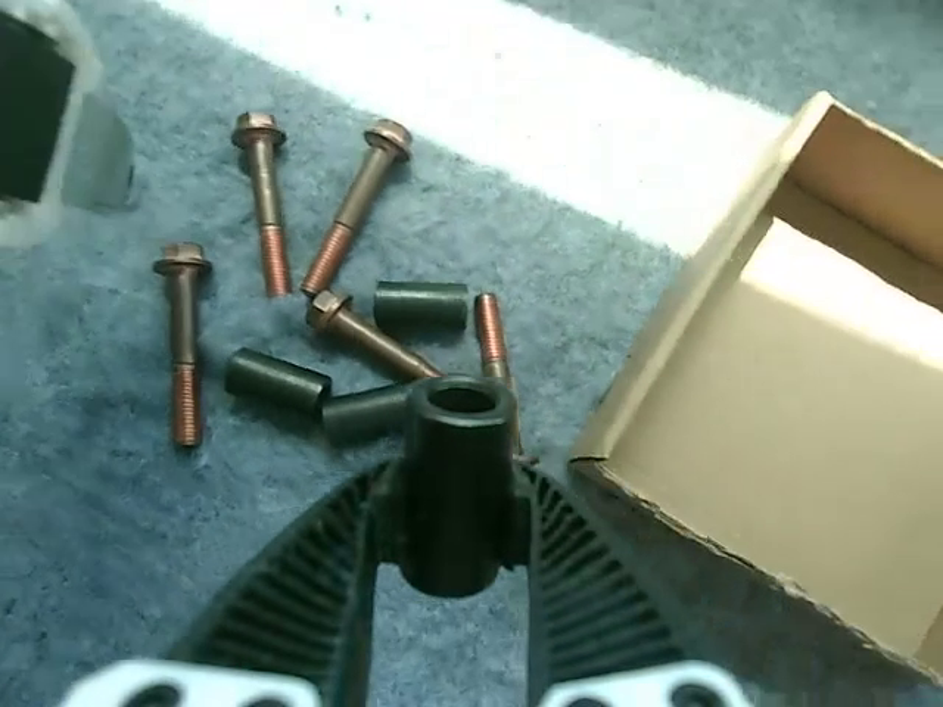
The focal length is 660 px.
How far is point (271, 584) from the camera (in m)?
0.090
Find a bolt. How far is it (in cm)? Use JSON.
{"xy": [388, 139], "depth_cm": 25.7}
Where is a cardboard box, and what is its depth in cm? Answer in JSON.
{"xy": [771, 413], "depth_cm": 25.8}
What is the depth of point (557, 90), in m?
0.284
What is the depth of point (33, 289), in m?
0.252
